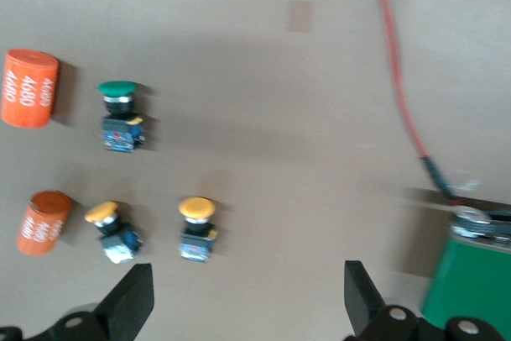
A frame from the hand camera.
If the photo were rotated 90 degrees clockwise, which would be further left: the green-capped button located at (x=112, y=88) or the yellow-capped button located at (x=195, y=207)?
the yellow-capped button
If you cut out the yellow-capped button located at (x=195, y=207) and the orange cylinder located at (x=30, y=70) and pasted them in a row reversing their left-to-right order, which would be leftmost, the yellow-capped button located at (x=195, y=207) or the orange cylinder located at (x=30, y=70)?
the yellow-capped button
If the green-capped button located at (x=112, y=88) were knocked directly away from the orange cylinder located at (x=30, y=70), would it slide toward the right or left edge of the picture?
right
